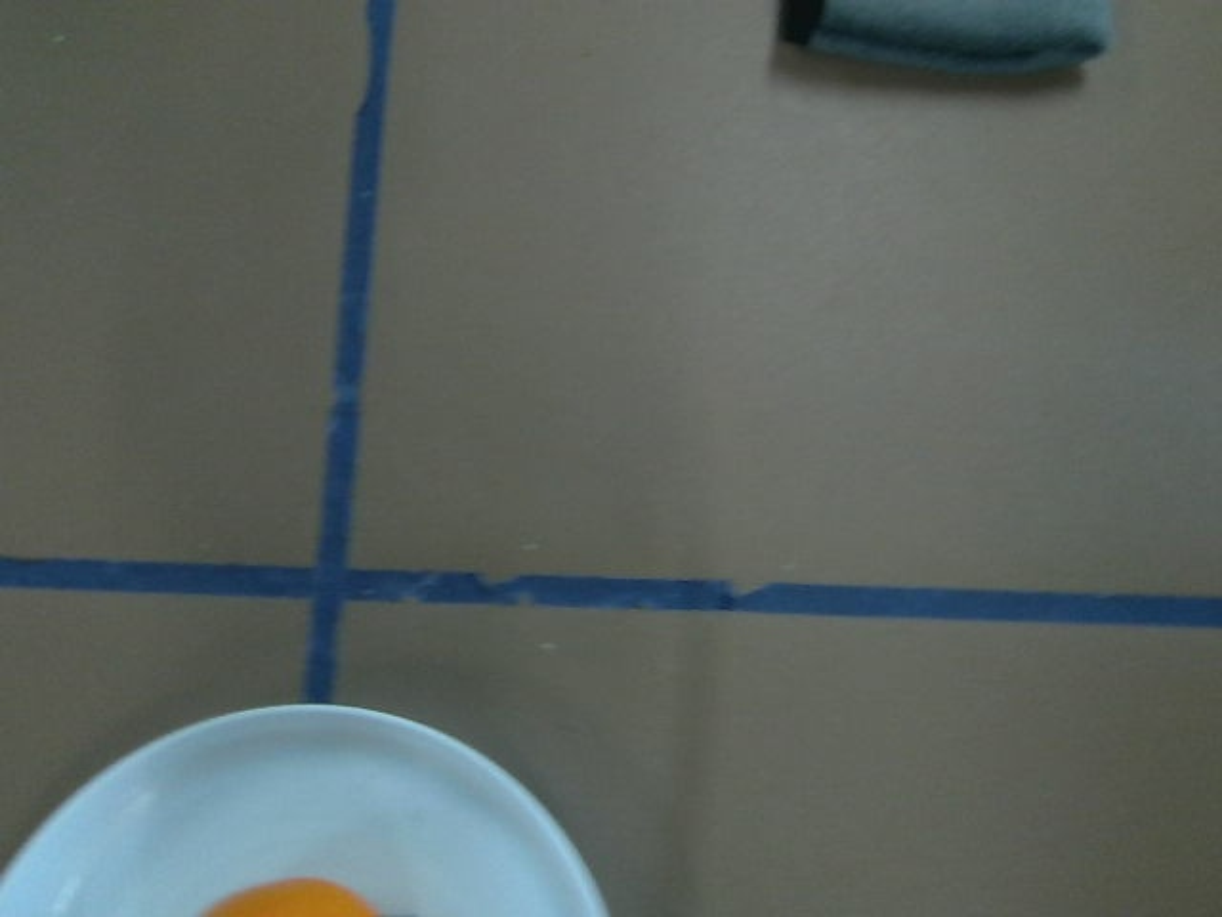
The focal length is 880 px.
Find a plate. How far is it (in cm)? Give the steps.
Pixel: (367, 801)
Edges: (58, 810), (545, 810)
Apparent span = 545 - 58 = 487 px
Actual span ~ 13.8 cm
Distance from the camera = focal length * actual span / apparent span = 880 * 13.8 / 487 = 24.9 cm
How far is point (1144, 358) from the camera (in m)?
0.302
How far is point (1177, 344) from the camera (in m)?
0.304
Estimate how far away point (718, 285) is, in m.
0.302
